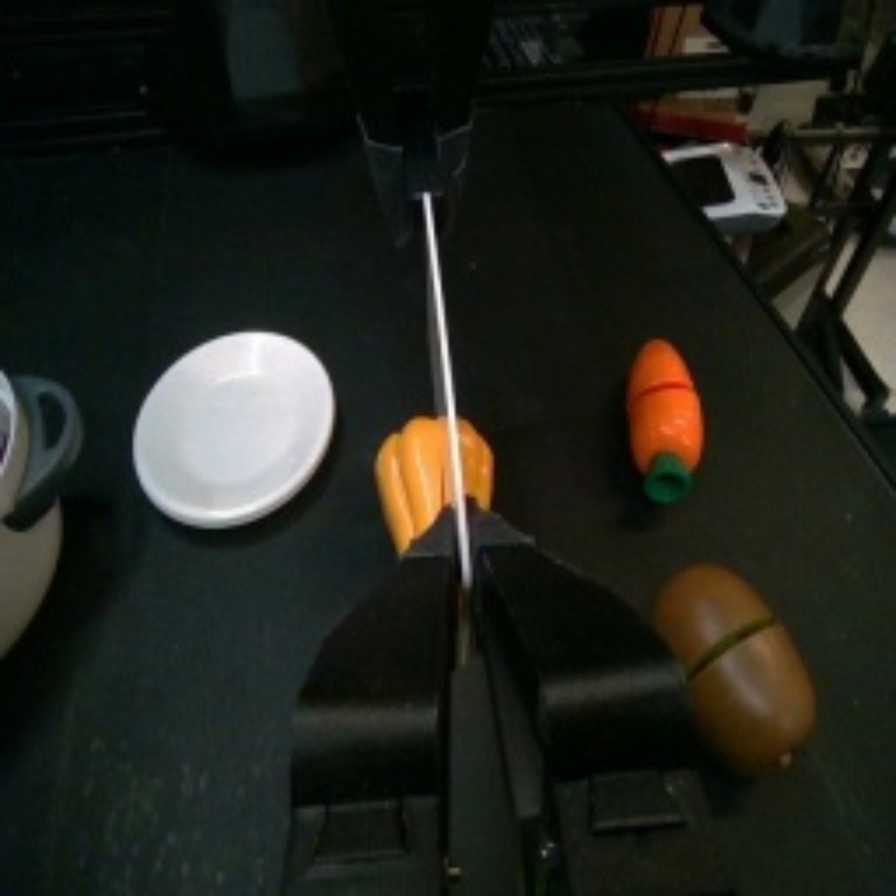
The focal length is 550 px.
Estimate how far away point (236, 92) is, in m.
0.486
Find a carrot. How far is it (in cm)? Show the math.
Location: (666, 411)
Edge pixels: (627, 424), (700, 415)
Apparent span = √((700 − 627)² + (424 − 415)²) = 74 px
True span ≈ 3.7 cm
Distance = focal length × true span ÷ apparent span = 550 × 3.7 ÷ 74 = 27.5 cm
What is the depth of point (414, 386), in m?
0.336
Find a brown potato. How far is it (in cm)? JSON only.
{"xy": [736, 656], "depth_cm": 21.0}
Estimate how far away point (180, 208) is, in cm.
42.3
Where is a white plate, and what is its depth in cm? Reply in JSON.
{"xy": [239, 421], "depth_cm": 31.1}
